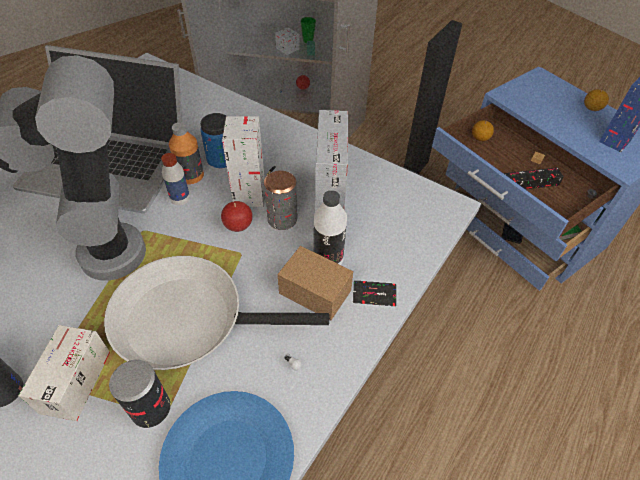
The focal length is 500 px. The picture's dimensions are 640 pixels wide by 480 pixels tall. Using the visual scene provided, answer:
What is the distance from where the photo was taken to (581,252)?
1.69 m

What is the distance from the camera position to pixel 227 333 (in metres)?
0.89

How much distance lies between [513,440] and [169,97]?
4.376ft

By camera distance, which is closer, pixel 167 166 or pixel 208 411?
pixel 208 411

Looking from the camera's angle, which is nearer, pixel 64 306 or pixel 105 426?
pixel 105 426

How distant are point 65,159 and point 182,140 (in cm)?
32.4

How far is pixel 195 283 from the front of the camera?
1.00 metres

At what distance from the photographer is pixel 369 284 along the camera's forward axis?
1010 mm

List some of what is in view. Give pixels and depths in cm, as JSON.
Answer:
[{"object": "jar", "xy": [213, 139], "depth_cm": 114.1}, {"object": "box", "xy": [315, 282], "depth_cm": 93.0}]

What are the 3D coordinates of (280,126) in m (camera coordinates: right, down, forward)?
(-0.104, -0.299, 1.323)

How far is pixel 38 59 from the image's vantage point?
268.6cm

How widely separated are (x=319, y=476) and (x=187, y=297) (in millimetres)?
735

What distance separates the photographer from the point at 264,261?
1.04m

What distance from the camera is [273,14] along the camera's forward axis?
234.7 cm

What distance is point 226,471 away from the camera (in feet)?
2.56

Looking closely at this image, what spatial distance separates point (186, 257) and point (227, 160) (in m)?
0.21

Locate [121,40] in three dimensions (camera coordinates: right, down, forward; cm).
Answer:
(-111.5, -112.1, 282.1)

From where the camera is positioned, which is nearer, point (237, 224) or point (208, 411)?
point (208, 411)
